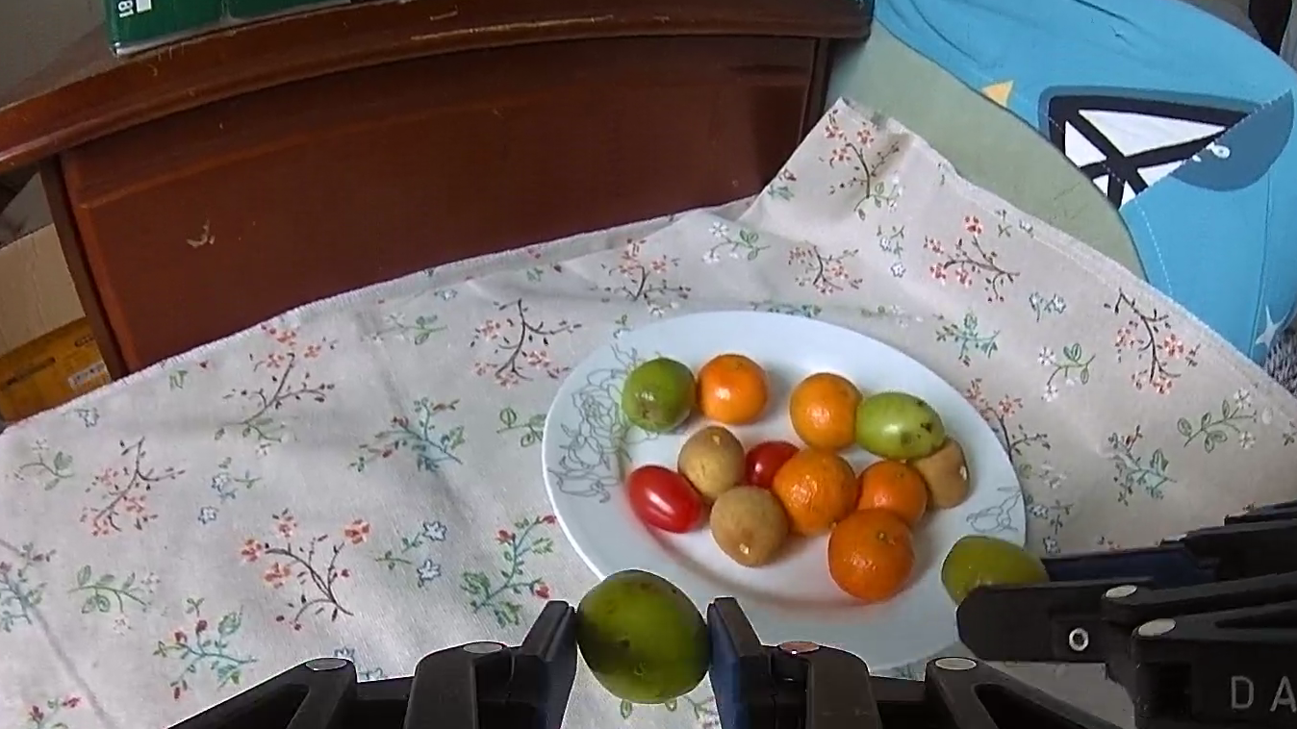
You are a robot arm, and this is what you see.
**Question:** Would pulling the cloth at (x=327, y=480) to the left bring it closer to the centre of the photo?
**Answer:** no

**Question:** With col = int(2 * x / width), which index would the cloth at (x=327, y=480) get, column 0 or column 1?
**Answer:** column 0

